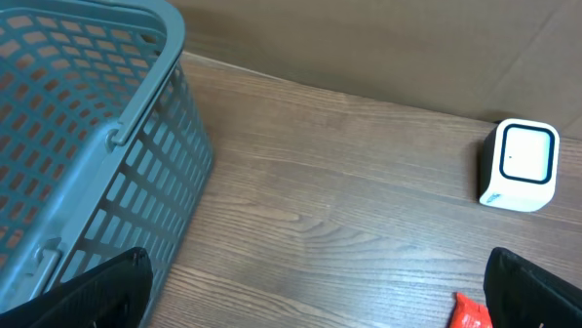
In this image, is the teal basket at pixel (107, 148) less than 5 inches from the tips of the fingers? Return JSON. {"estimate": false}
